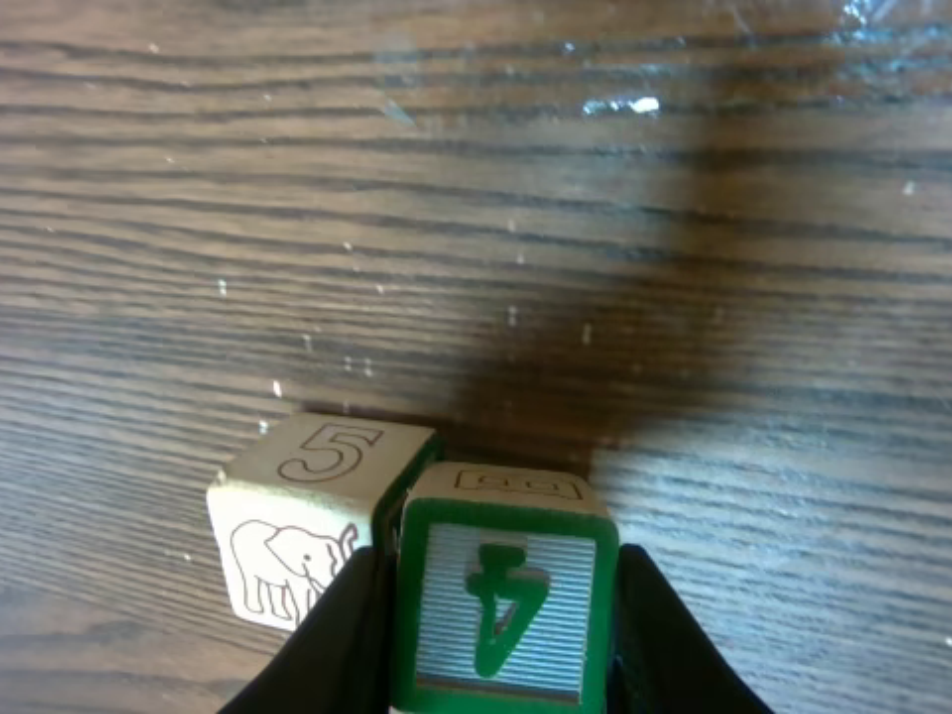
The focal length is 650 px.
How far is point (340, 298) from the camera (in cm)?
12.0
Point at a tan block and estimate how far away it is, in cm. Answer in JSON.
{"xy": [306, 496], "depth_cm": 9.5}
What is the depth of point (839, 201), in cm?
8.9
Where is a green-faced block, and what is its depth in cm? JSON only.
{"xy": [508, 532], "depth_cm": 8.1}
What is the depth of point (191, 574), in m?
0.164
